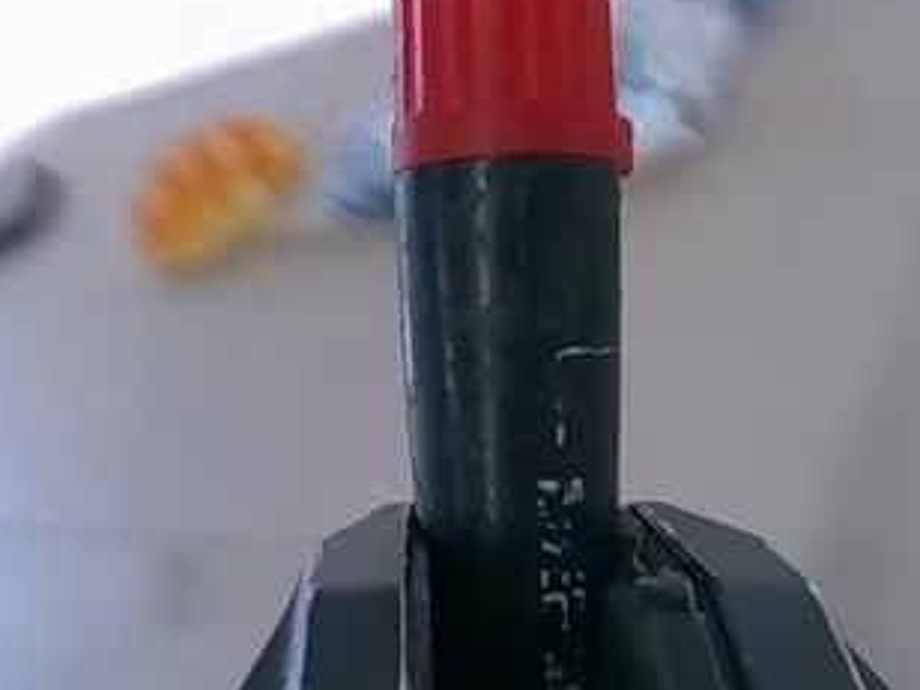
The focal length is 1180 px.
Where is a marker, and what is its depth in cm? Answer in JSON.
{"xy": [509, 126], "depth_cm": 8.1}
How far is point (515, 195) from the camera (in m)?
0.081
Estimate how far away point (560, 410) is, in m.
0.083
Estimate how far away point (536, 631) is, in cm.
8.3
